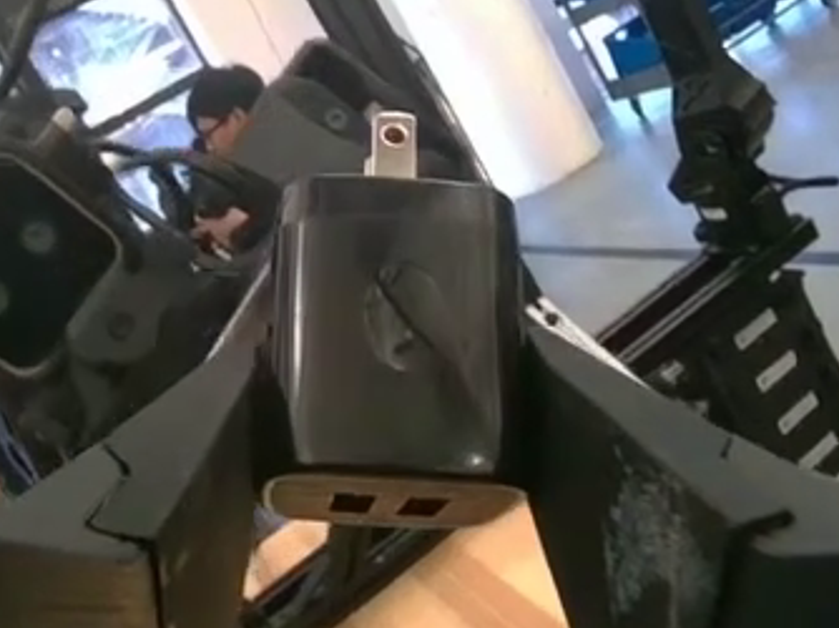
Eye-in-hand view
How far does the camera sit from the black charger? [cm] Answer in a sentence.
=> It's about 9.1 cm away.
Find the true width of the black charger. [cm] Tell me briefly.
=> Best guess: 2.8 cm.
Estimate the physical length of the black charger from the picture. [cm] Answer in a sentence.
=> It's 5.4 cm long.
